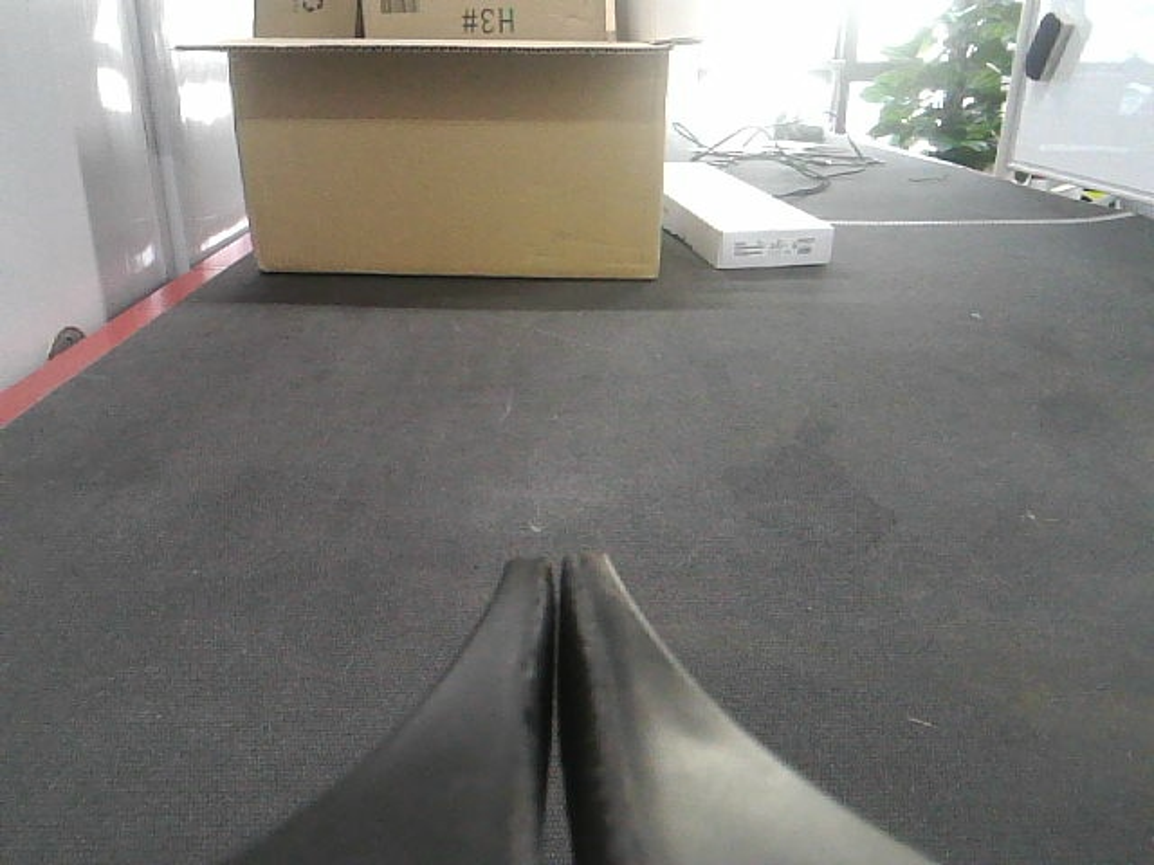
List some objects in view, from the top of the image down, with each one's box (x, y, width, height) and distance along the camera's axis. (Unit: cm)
1. whiteboard: [1003, 0, 151, 202], 149.1 cm
2. black whiteboard eraser: [1024, 13, 49, 68], 155.2 cm
3. brown cardboard box: [216, 40, 451, 238], 93.8 cm
4. white box: [662, 162, 171, 107], 107.9 cm

